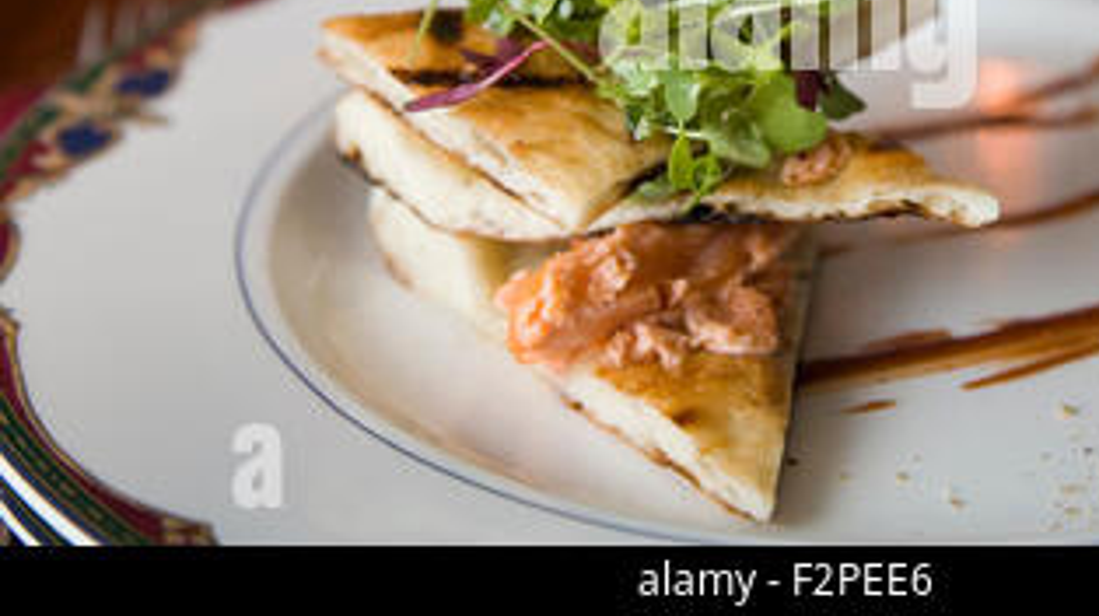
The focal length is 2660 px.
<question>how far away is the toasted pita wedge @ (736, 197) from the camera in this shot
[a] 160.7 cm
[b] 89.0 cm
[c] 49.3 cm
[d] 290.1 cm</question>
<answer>c</answer>
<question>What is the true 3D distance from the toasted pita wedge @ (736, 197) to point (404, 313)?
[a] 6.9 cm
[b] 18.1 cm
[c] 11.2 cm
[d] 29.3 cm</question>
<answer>a</answer>
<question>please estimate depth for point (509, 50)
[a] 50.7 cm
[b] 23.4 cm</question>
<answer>a</answer>
